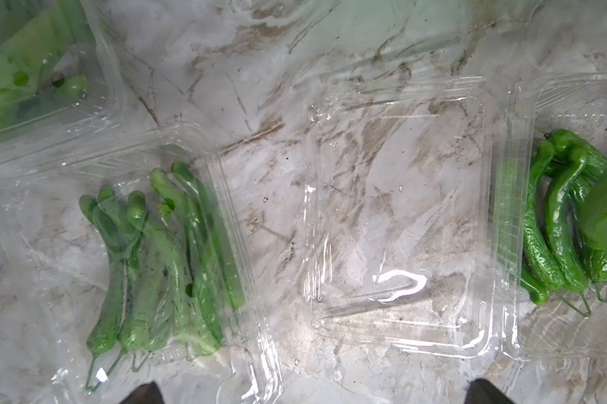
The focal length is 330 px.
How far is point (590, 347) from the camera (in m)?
0.273
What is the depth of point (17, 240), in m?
0.246
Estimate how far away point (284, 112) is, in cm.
24.0
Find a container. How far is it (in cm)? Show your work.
Location: (225, 386)
Opposite edges: (41, 320), (246, 259)
Span in the image = sqrt((246 - 41)^2 + (320 - 259)^2) = 214 px
Real span: about 16.5 cm
Depth = focal length * real span / span in the image = 330 * 16.5 / 214 = 25.4 cm
